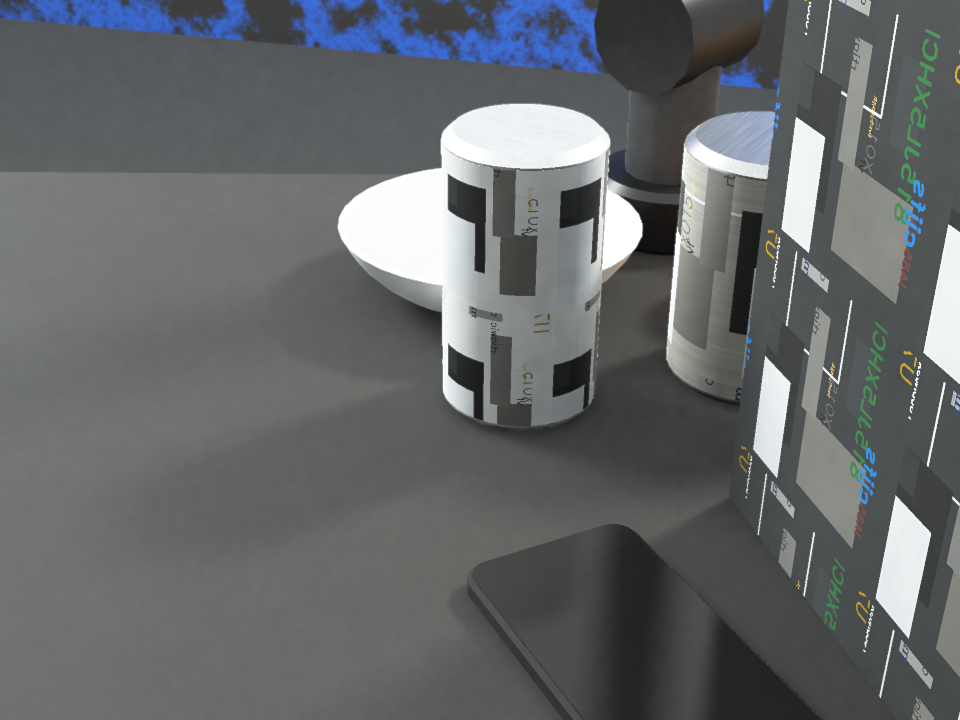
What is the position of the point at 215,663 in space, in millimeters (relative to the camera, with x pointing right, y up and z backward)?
(-86, -99, -441)

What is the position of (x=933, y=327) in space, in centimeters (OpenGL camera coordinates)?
(12.5, 0.9, -37.5)

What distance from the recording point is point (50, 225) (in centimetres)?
74.4

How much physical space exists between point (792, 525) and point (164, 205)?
43.8cm

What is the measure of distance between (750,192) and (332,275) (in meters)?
0.243

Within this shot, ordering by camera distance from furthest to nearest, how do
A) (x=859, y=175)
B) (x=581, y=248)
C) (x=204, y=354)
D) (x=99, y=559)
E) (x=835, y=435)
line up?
(x=204, y=354) > (x=581, y=248) > (x=99, y=559) > (x=835, y=435) > (x=859, y=175)

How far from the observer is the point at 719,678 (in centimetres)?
42.5

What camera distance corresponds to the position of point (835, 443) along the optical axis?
437mm

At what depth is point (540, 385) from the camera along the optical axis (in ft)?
1.808

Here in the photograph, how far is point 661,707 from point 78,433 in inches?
10.88

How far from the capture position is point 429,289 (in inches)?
24.03

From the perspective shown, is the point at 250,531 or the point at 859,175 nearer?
the point at 859,175

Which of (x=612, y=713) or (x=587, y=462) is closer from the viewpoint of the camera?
(x=612, y=713)

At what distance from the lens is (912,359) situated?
387mm

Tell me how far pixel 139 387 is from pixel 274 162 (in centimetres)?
215.9

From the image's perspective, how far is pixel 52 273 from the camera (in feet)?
2.271

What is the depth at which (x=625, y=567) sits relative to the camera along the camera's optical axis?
18.64 inches

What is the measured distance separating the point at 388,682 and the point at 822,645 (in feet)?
0.474

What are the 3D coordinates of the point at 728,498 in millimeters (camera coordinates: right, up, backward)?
(96, -54, -525)

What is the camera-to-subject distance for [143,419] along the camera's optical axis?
22.47 inches

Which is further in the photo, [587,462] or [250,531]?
[587,462]

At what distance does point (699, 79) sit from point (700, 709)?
0.371 metres

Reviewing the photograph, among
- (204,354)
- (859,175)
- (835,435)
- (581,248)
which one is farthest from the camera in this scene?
(204,354)
